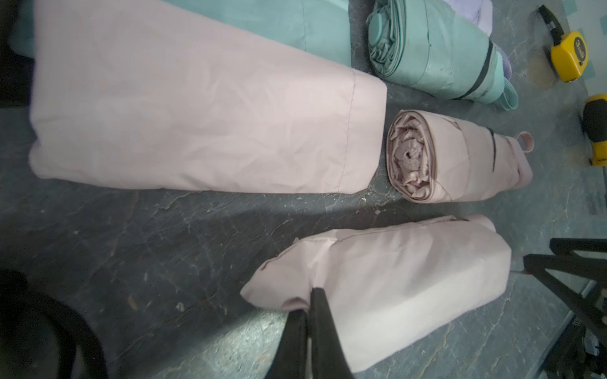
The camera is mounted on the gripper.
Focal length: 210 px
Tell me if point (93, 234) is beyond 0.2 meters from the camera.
no
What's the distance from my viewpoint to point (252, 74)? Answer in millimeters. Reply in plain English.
Point (252, 74) appears at a camera distance of 117 millimeters.
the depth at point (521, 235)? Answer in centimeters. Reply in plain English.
Along the camera's viewing axis, point (521, 235) is 24.6 centimeters out.
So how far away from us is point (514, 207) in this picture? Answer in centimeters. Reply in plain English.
Measured from the camera, point (514, 207) is 24.5 centimeters away.
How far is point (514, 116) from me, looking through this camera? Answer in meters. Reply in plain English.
The camera sees point (514, 116) at a depth of 0.266 meters.
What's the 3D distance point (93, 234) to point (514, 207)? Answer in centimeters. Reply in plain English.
The Euclidean distance from point (93, 234) to point (514, 207) measures 37.3 centimeters.
